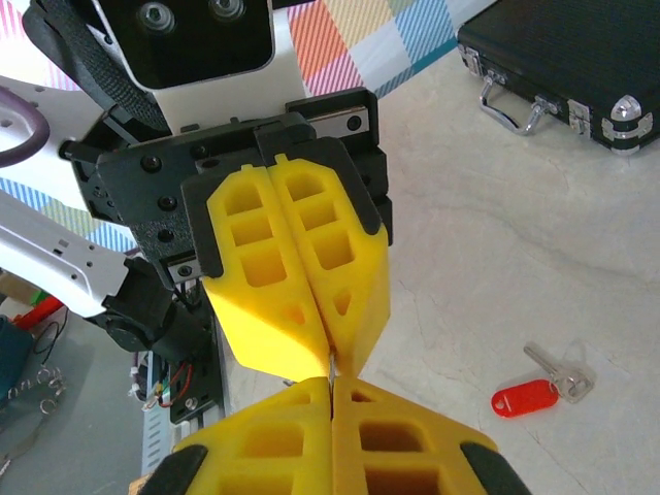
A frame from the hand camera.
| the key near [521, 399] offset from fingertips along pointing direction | 15.8 cm |
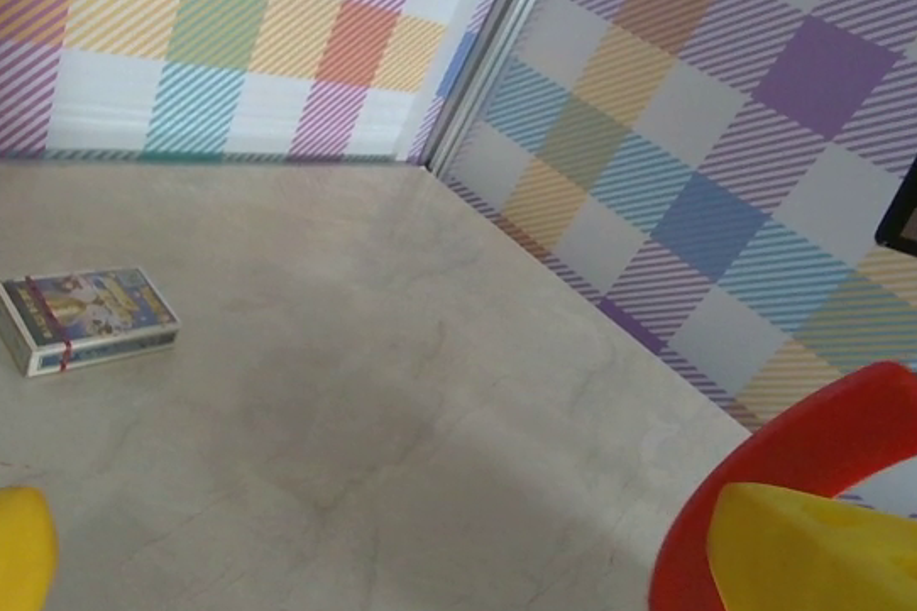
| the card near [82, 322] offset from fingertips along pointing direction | 24.8 cm |
